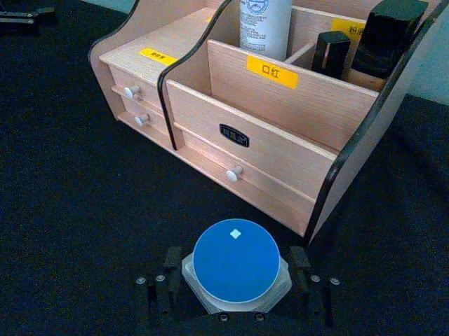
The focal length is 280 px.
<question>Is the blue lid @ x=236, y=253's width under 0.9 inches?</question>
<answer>no</answer>
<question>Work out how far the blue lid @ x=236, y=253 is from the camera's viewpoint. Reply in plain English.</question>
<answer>The blue lid @ x=236, y=253 sits 6.4 inches from the camera.</answer>
